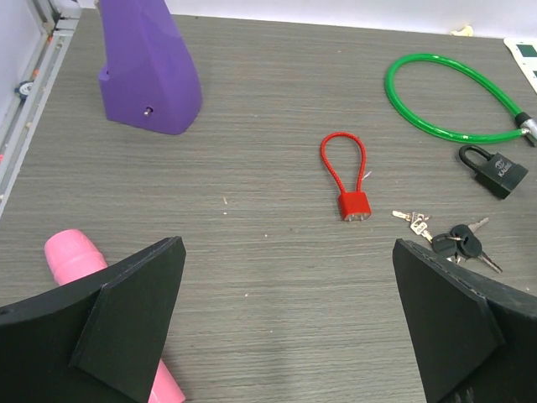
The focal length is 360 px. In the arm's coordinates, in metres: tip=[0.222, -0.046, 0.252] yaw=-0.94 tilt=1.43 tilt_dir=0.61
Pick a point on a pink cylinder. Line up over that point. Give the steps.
Pink cylinder: at (75, 259)
Where the gripper would land: (262, 353)
Gap right in the picture ≈ -0.182 m
Gap up in the picture ≈ 0.073 m
Picture right, in the arm's axes = (cos(yaw), sin(yaw)) = (cos(-0.94), sin(-0.94)) = (0.590, -0.808)
Picture up, in the arm's axes = (-sin(yaw), cos(yaw)) = (0.808, 0.590)
Move = gap right × picture right + gap up × picture up = -0.182 × (0.590, -0.808) + 0.073 × (0.808, 0.590) = (-0.048, 0.190) m
New position = tip + move = (0.222, -0.046) + (-0.048, 0.190) = (0.174, 0.144) m
Length of the move = √((-0.048)² + 0.190²) = 0.196 m
Lined up already (within 0.02 m)? 0.196 ≥ 0.02, so no
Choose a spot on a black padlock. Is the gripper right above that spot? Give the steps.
Black padlock: at (500, 174)
Where the gripper would land: (262, 353)
Gap right in the picture ≈ 0.307 m
Gap up in the picture ≈ 0.223 m
Picture right, in the arm's axes = (cos(yaw), sin(yaw)) = (cos(-0.94), sin(-0.94)) = (0.590, -0.808)
Picture up, in the arm's axes = (-sin(yaw), cos(yaw)) = (0.808, 0.590)
Move = gap right × picture right + gap up × picture up = 0.307 × (0.590, -0.808) + 0.223 × (0.808, 0.590) = (0.361, -0.116) m
New position = tip + move = (0.222, -0.046) + (0.361, -0.116) = (0.583, -0.162) m
Length of the move = √(0.361² + (-0.116)²) = 0.379 m
Lined up (within 0.02 m)? 0.379 ≥ 0.02, so no
